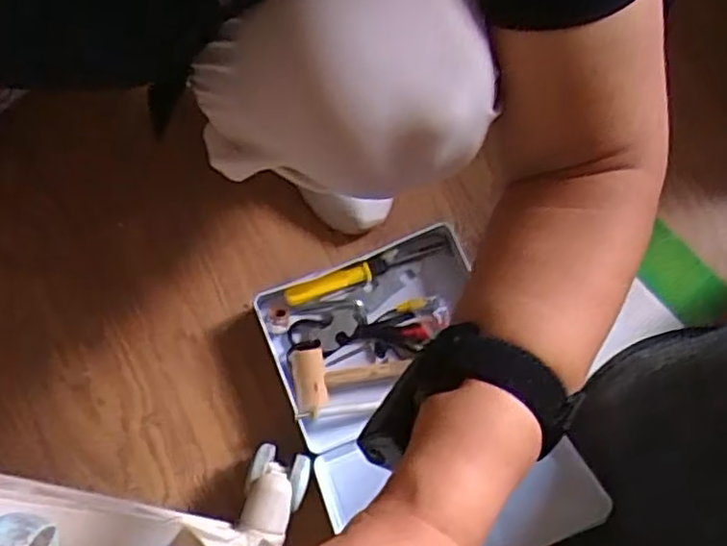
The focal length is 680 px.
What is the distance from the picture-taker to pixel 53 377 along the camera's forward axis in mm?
618

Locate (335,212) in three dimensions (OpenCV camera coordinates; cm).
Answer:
(-2.7, -5.8, 65.5)

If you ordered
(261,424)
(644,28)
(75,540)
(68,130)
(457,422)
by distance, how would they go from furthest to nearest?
(68,130)
(261,424)
(75,540)
(644,28)
(457,422)

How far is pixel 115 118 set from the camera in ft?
2.218

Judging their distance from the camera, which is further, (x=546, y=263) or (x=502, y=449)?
(x=546, y=263)

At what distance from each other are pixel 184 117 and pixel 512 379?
0.507 meters

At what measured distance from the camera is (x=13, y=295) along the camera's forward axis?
643 mm

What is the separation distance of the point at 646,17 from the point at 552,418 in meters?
0.180

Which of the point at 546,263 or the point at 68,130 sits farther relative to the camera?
the point at 68,130

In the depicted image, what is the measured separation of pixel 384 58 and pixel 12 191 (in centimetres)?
53.8

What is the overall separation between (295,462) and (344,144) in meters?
0.383

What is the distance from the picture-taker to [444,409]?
0.908 ft

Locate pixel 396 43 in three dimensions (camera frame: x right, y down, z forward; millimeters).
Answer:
(13, -87, 259)

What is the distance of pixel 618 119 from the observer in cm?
30.8

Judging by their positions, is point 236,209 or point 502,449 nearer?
point 502,449

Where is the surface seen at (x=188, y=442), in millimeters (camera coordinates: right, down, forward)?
(-160, 154, 620)

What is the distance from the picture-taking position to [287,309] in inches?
24.83

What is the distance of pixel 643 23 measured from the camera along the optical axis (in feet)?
0.987

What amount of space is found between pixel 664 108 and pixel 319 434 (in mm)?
405

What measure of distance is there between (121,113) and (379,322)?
32.9cm

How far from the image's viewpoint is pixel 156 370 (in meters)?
0.630

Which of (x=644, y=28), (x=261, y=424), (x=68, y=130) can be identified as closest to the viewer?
(x=644, y=28)

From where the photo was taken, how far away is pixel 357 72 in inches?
10.01
